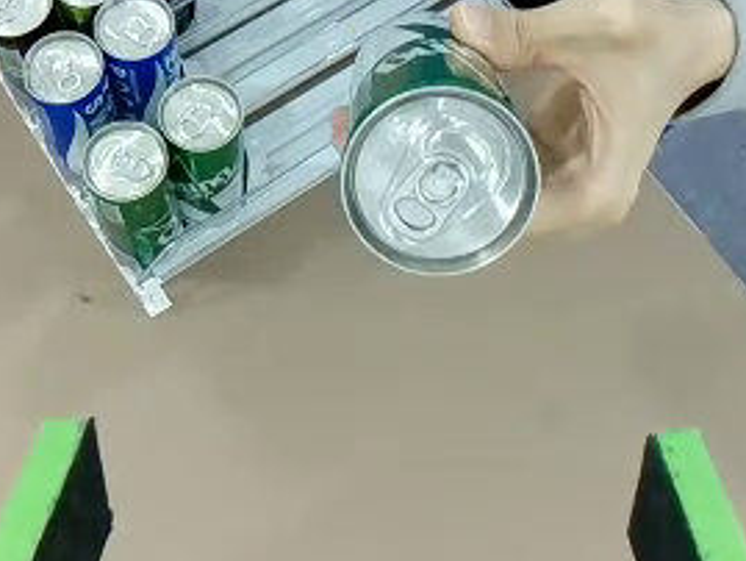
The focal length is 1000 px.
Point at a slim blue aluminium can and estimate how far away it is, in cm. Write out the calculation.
Pixel: (62, 68)
Edges: (42, 112), (106, 85)
Size in pixels = √((106 - 42)² + (112 - 85)²) = 69 px
True size ≈ 4.4 cm
Distance from the camera = focal length × true size / size in pixels = 1000 × 4.4 / 69 = 63.8 cm
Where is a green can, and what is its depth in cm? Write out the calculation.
Pixel: (123, 159)
Edges: (94, 202), (168, 188)
Size in pixels = √((168 - 94)² + (202 - 188)²) = 75 px
True size ≈ 4.5 cm
Distance from the camera = focal length × true size / size in pixels = 1000 × 4.5 / 75 = 60.0 cm
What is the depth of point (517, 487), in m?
0.657
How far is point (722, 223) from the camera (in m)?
1.749
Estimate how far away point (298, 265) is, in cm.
70.9
